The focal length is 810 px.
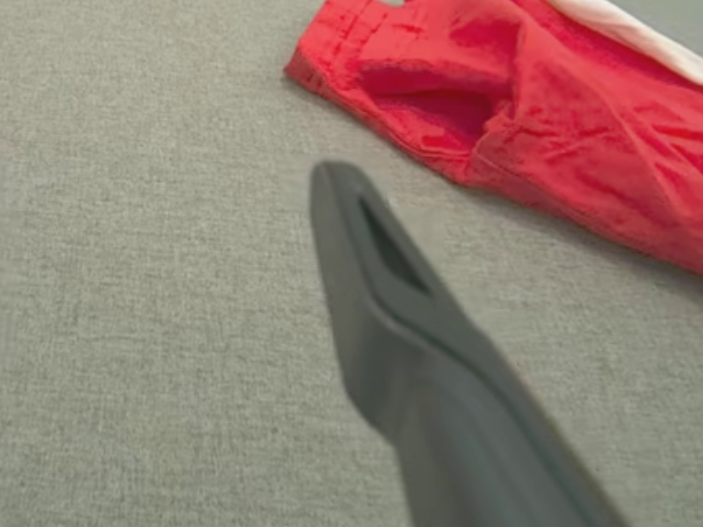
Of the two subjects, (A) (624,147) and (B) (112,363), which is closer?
(B) (112,363)

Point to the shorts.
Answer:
[682,150]

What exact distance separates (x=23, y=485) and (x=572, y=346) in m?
0.175

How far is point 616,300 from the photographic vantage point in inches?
12.10

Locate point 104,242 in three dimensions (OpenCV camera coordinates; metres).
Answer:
(-0.078, -0.005, 0.253)

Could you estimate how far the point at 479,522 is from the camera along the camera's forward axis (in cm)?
6.9

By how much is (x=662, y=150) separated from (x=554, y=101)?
0.055 meters

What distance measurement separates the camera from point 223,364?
241mm

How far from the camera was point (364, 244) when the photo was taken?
90 millimetres

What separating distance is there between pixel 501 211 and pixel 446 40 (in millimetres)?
78

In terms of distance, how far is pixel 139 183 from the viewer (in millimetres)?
274

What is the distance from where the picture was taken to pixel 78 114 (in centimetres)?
29.0

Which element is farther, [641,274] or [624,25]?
[624,25]

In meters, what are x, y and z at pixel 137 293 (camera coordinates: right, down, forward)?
(-0.065, 0.010, 0.245)

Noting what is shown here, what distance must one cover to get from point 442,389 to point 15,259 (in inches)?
7.68

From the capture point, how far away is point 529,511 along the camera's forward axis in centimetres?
6.9

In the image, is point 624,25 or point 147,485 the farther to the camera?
point 624,25

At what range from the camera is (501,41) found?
0.328 meters
